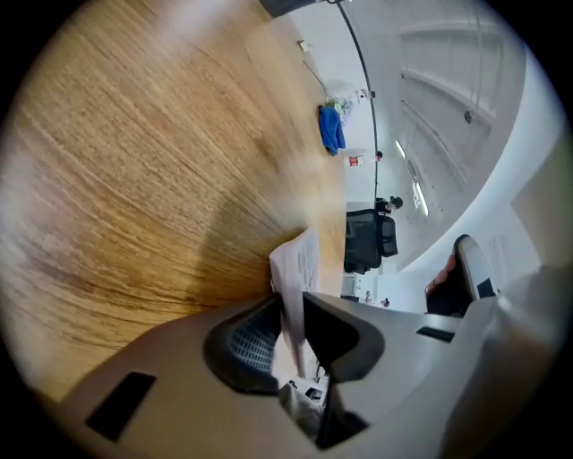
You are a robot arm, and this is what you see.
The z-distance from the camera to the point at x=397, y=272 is 3.381 metres.
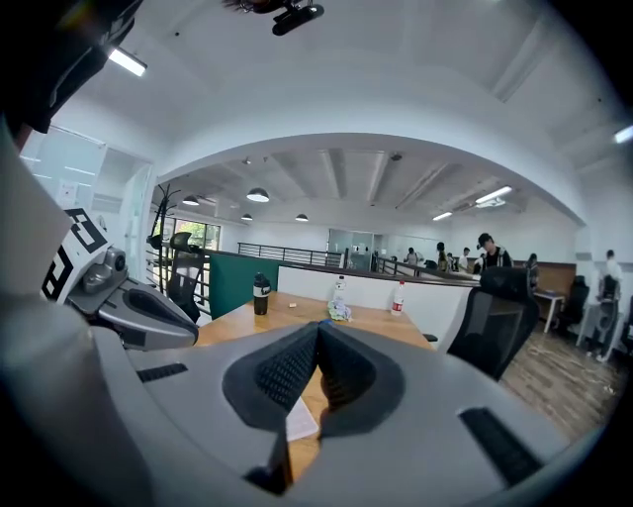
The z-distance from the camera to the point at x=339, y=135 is 1.081 metres.
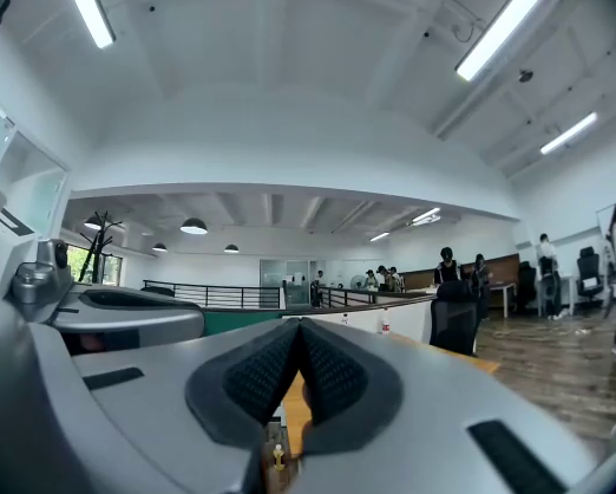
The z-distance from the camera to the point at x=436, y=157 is 2.150 metres.
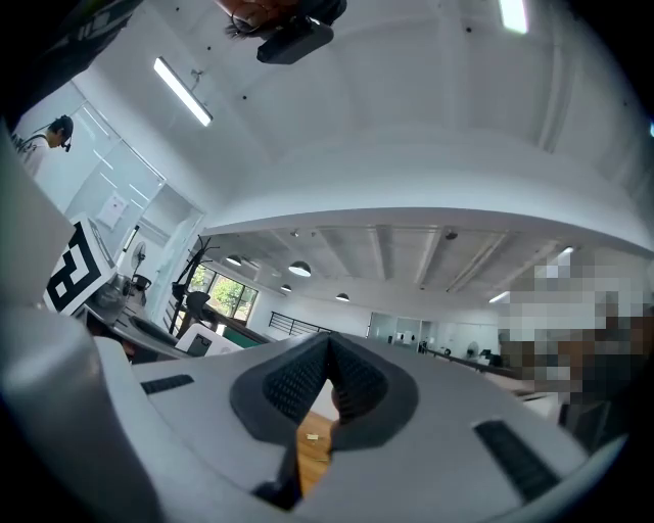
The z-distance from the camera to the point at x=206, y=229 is 2.326 metres.
